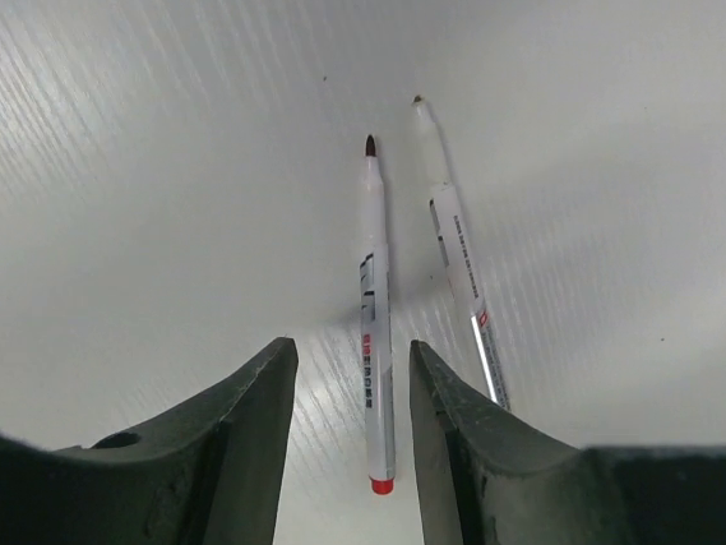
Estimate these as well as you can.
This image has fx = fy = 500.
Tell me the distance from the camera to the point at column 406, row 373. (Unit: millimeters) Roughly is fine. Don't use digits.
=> one hundred eighty-nine millimetres
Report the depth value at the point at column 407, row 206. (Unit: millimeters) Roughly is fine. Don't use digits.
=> one hundred seventy-three millimetres
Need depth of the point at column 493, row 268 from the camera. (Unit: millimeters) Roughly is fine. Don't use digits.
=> one hundred eighty-two millimetres
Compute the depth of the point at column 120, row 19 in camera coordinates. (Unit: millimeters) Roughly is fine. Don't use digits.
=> one hundred fifty-one millimetres
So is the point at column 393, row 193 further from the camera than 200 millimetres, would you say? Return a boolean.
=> false
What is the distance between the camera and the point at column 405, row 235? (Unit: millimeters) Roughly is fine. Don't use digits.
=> one hundred seventy-six millimetres
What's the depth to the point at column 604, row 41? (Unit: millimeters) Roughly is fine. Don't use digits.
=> one hundred sixty-seven millimetres
